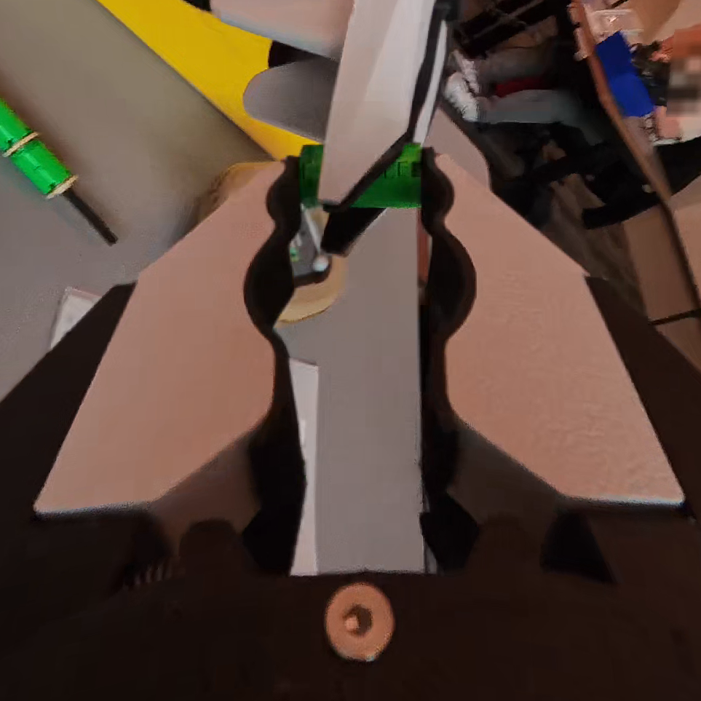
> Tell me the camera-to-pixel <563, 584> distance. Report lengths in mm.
59 millimetres
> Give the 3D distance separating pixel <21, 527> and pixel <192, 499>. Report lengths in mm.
17 millimetres
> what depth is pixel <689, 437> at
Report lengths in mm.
73 millimetres
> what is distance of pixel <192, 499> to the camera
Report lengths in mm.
71 millimetres
